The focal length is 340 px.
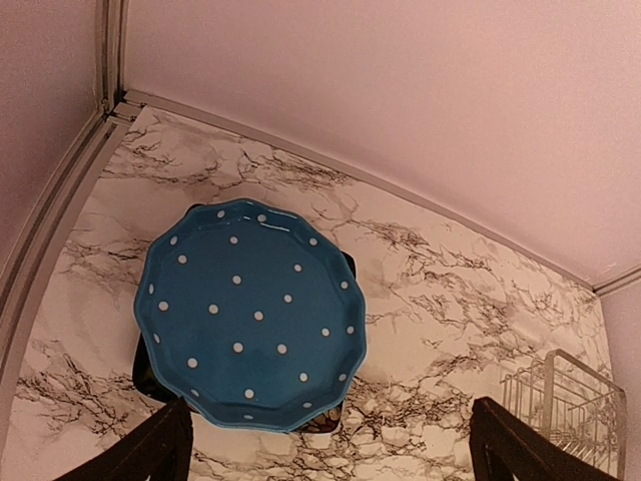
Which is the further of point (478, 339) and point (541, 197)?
point (541, 197)

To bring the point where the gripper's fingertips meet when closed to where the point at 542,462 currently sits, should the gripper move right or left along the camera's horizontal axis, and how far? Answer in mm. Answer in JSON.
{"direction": "right", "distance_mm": 46}

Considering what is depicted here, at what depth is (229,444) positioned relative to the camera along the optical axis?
0.854 ft

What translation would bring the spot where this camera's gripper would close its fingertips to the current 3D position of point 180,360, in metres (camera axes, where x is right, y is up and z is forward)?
(-0.108, -0.029, 0.130)

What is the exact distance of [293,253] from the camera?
1.035ft

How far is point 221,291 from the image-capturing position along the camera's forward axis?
264 millimetres

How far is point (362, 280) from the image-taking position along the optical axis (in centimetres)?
40.0

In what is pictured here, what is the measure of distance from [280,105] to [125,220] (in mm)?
242

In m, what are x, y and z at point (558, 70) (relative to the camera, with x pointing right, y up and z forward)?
(0.284, 0.217, 0.309)

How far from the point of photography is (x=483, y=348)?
441 millimetres

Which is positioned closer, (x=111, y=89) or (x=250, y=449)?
(x=250, y=449)

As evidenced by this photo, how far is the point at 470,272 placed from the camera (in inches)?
19.52

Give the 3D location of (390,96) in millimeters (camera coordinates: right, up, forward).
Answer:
(79, 189, 390)

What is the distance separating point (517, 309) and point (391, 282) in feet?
0.90

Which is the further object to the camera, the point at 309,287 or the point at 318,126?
the point at 318,126

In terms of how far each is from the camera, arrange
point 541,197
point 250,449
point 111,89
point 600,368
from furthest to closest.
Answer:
point 600,368 → point 541,197 → point 111,89 → point 250,449

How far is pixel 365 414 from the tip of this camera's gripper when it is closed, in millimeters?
268

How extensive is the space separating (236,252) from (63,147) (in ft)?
0.93

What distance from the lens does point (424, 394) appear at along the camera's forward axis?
368 millimetres

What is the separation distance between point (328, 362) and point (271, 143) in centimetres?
29.5

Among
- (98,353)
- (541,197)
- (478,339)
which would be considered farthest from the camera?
(541,197)

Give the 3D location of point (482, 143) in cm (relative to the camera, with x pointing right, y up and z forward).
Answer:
(22.1, 14.7, 43.1)

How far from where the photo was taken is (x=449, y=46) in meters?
0.32

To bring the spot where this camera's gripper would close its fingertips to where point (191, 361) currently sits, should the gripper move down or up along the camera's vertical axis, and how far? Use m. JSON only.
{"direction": "down", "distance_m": 0.031}

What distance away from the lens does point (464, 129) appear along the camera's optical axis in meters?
0.42

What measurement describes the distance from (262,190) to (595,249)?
2.381ft

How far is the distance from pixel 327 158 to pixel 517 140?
278 mm
